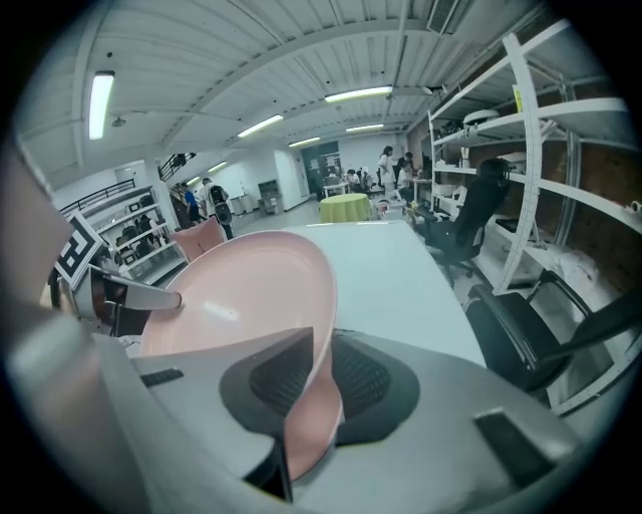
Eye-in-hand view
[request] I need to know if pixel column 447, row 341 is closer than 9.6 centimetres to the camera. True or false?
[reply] false
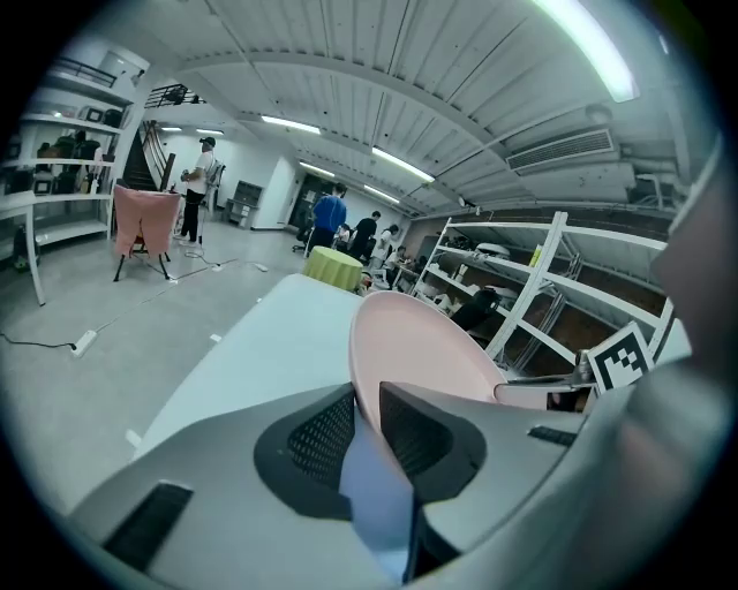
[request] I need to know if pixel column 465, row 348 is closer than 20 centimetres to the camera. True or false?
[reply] false
